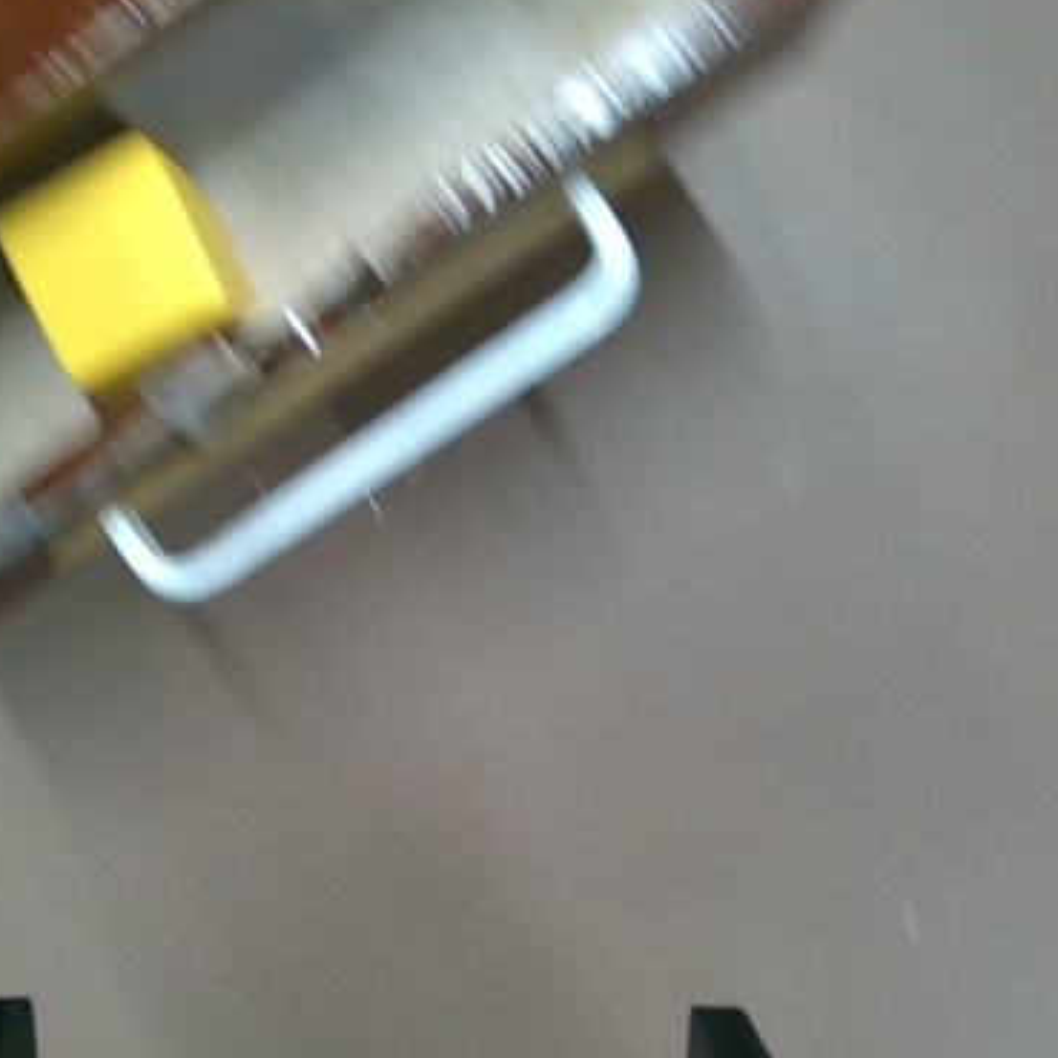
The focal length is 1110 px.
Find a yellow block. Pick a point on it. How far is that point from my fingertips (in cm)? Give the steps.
Where the fingertips would meet: pixel (372, 1033), depth: about 16.4 cm
Yellow block: pixel (116, 250), depth: about 29.3 cm
Ahead = object depth - fingertip depth = 29.3 - 16.4 = 12.9 cm
Right of the fingertips: about -7.7 cm
Down from the fingertips: about -16.0 cm
Distance = sqrt(ahead^2 + right^2 + down^2) = sqrt(12.9^2 + (-7.7)^2 + (-16.0)^2) = 21.9 cm
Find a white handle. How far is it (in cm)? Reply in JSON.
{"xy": [574, 316], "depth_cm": 30.1}
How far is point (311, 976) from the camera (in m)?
0.48
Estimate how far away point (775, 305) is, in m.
0.44
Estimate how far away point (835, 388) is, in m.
0.44
